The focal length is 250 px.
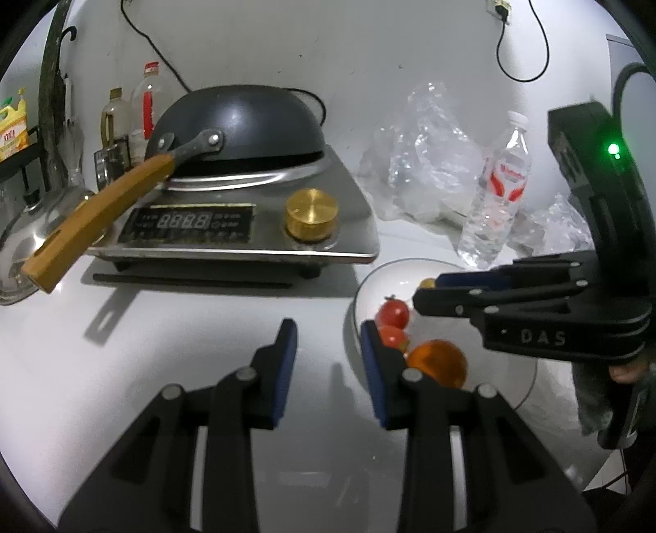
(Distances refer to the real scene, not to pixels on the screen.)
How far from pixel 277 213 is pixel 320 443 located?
0.178m

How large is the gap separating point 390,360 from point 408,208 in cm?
35.3

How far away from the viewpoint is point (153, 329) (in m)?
0.177

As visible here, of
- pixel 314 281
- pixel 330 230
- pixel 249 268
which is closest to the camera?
pixel 330 230

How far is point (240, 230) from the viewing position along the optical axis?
18.8cm

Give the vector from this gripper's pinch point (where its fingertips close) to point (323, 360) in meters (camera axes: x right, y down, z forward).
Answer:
(-0.002, 0.039, 0.053)

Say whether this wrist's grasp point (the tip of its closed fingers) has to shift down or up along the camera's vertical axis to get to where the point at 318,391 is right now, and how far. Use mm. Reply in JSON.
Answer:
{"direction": "down", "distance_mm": 55}

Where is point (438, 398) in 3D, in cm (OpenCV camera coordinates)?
(3.4, 4.0, 6.2)

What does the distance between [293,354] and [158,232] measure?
0.160 metres

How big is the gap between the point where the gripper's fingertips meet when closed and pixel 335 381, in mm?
64

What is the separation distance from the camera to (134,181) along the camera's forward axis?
158 mm

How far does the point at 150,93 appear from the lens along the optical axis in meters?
0.311

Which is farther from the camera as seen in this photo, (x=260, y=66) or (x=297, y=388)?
(x=260, y=66)

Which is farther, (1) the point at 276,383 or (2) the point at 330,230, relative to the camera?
(2) the point at 330,230

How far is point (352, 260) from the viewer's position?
19.2 cm

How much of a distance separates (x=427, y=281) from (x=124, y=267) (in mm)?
332

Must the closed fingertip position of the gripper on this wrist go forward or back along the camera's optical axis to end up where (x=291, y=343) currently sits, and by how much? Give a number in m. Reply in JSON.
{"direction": "back", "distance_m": 0.026}

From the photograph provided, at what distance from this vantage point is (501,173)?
0.240 meters

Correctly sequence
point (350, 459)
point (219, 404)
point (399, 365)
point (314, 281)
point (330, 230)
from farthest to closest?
point (314, 281) > point (330, 230) > point (350, 459) > point (399, 365) > point (219, 404)

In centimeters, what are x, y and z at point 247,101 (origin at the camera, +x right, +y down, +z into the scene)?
(-10.2, -21.0, 26.2)

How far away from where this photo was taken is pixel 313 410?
0.490 ft

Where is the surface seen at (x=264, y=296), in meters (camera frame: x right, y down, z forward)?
(-0.058, 0.030, 0.230)

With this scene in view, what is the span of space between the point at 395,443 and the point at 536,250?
1.173 feet

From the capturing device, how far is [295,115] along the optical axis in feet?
1.028

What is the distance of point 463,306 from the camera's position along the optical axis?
0.406 feet

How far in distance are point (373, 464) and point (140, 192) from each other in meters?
0.270

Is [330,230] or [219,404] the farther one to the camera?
[330,230]
